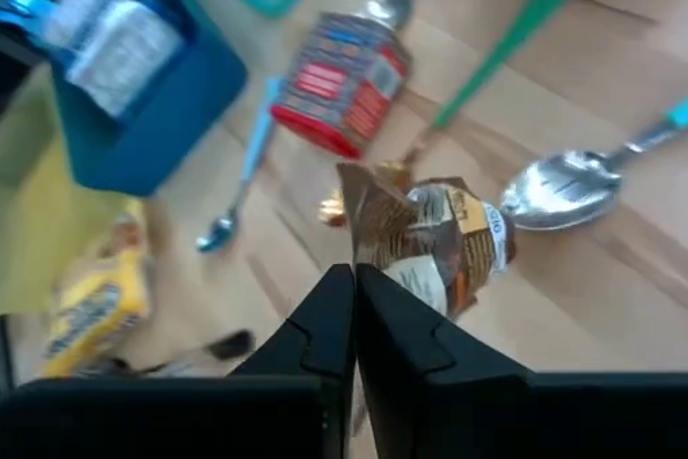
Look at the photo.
To centre the blue bin at column 123, row 159 in the photo, should the camera be panned right or left?
Answer:
Left
Would the yellow ramen packet at column 102, row 294 be right of centre in a horizontally flipped copy of this image?
Answer:
Yes
